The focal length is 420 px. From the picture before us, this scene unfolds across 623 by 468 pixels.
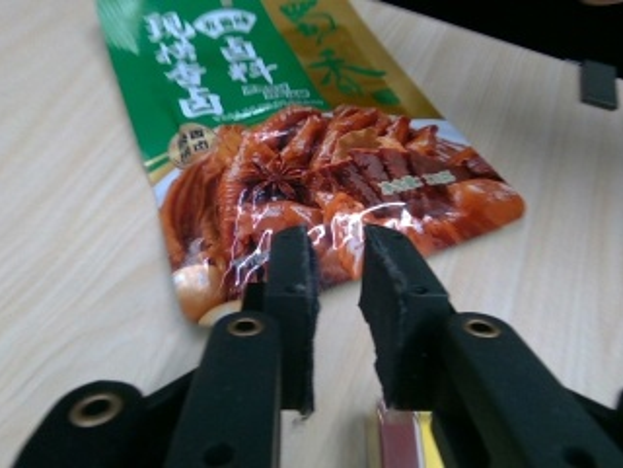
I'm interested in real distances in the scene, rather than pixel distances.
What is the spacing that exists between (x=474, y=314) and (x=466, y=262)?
4.79 inches

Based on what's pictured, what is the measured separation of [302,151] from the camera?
20.3cm

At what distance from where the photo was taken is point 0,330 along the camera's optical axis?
6.12 inches

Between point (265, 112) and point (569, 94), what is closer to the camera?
point (265, 112)

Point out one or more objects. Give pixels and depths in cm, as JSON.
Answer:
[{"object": "green snack packet", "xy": [326, 176], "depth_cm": 19.6}]

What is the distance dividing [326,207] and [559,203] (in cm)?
12.2

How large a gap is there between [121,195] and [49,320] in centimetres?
6.3

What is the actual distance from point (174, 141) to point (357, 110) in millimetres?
97

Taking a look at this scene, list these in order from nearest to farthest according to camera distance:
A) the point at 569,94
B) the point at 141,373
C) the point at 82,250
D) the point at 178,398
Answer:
1. the point at 178,398
2. the point at 141,373
3. the point at 82,250
4. the point at 569,94

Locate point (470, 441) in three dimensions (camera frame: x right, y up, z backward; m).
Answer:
(0.025, -0.033, -0.067)

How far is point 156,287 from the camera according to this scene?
0.560ft

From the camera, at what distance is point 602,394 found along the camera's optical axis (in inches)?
6.44

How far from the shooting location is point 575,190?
0.728 feet

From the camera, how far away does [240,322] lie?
72 millimetres

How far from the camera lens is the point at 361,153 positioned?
0.675ft

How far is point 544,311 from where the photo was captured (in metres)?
0.18

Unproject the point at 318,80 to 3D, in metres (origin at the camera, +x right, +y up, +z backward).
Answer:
(0.004, 0.087, -0.240)

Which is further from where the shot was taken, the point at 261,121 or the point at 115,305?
the point at 261,121
